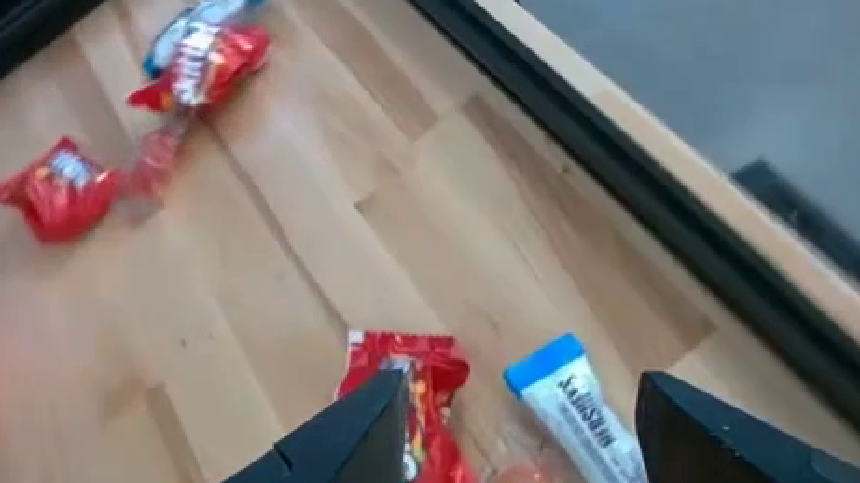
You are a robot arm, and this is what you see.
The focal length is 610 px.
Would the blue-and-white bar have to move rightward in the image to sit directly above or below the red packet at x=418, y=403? No
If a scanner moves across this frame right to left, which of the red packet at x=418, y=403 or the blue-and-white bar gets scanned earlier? The blue-and-white bar
